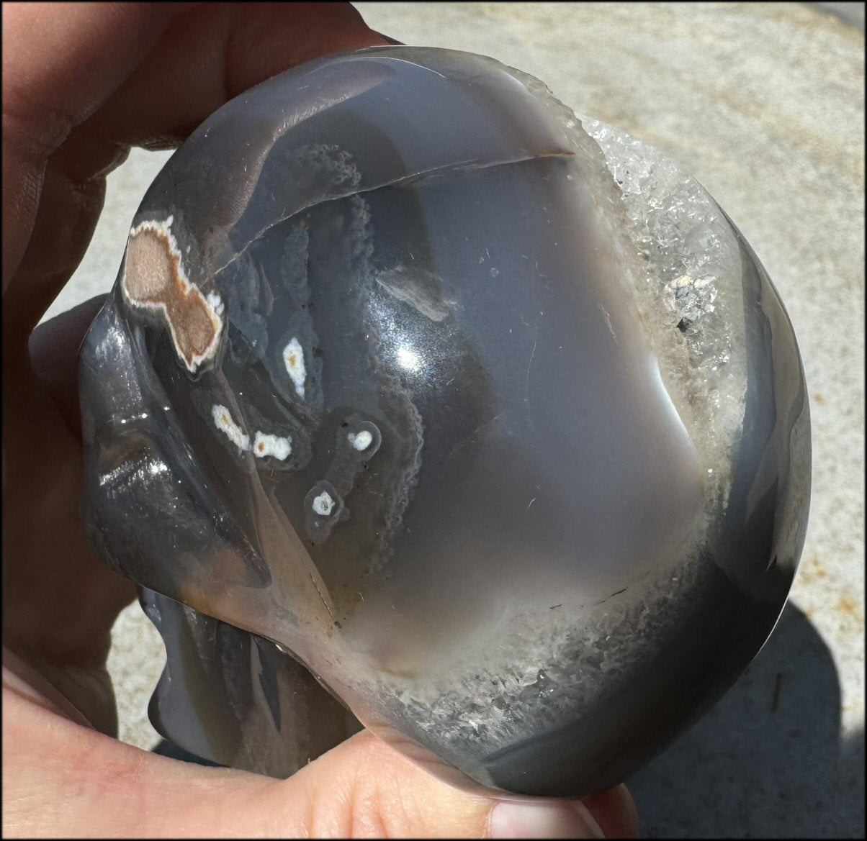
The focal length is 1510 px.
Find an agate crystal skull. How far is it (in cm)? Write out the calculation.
Pixel: (440, 432)
Edges: (195, 135), (689, 722)
Size in pixels = sqrt((689 - 195)^2 + (722 - 135)^2) = 767 px
Physical size: about 7.8 cm
Depth = focal length * physical size / size in pixels = 1510 * 7.8 / 767 = 15.4 cm
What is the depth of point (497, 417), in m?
0.146
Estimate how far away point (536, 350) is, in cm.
14.7
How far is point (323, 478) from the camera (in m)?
0.152
